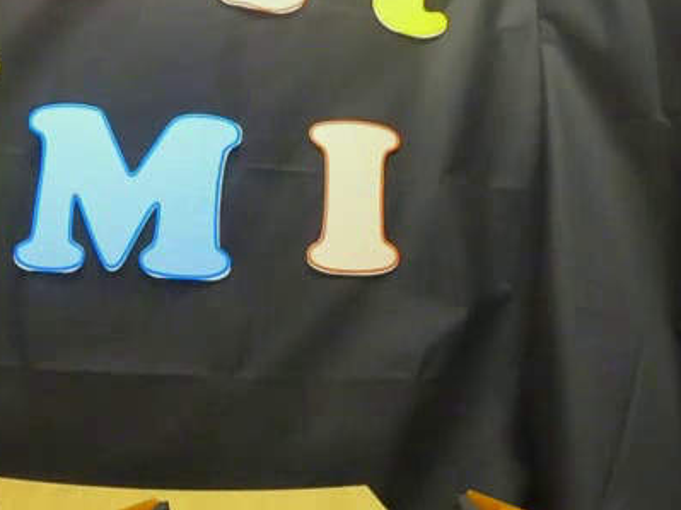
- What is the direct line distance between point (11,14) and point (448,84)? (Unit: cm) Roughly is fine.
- Around 86 cm.
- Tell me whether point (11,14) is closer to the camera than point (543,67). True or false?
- True
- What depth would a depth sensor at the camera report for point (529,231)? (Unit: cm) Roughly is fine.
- Depth: 105 cm.
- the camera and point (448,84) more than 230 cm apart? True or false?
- False
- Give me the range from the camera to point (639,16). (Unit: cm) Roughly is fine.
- Close to 89 cm.
